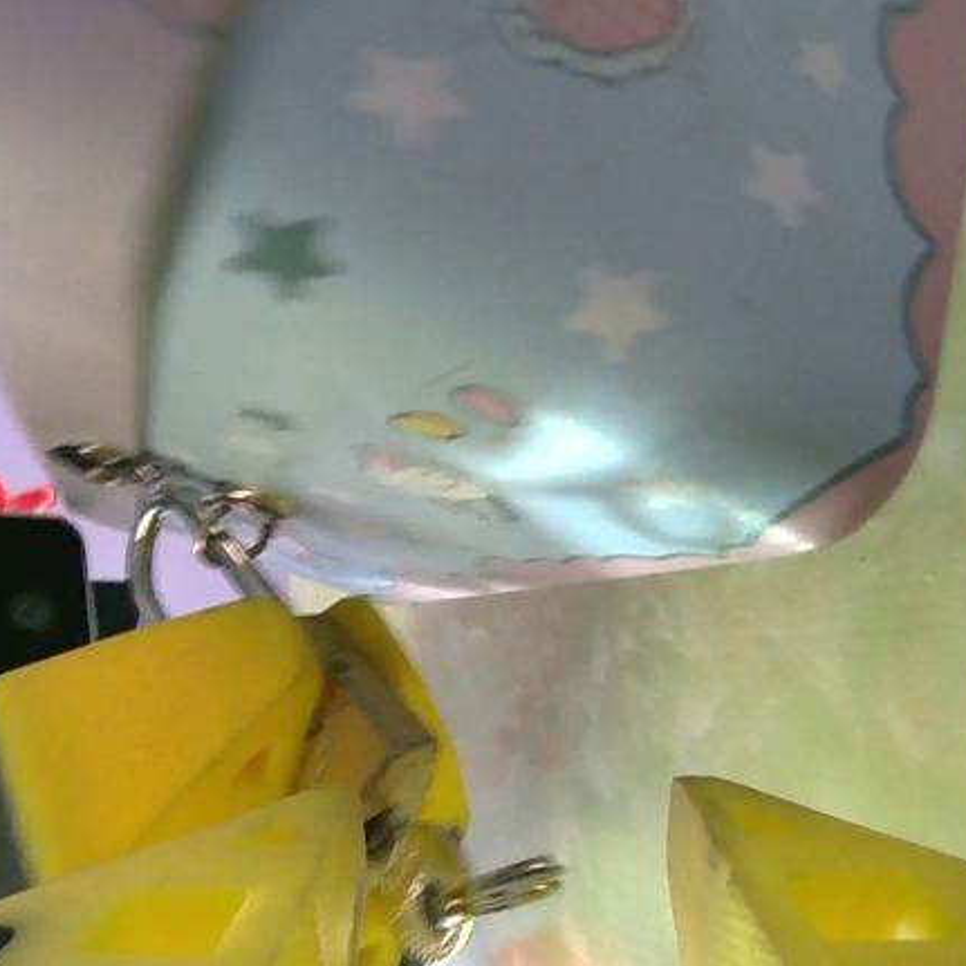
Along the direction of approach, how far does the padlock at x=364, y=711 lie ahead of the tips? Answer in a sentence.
The axial distance from the jaws to the padlock at x=364, y=711 is 1.2 cm.
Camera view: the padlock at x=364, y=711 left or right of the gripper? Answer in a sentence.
From the hand's current position, the padlock at x=364, y=711 is to the left.
